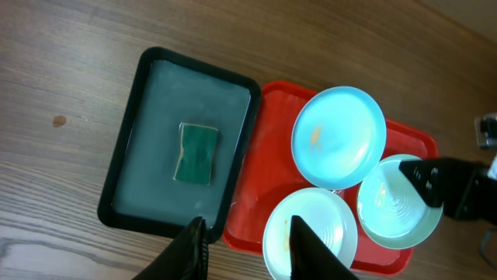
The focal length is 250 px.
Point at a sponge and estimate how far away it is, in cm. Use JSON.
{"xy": [199, 135], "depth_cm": 38.7}
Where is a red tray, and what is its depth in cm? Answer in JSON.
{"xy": [269, 179], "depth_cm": 44.6}
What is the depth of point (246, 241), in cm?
44.3
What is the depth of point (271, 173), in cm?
44.6
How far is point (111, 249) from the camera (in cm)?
39.5
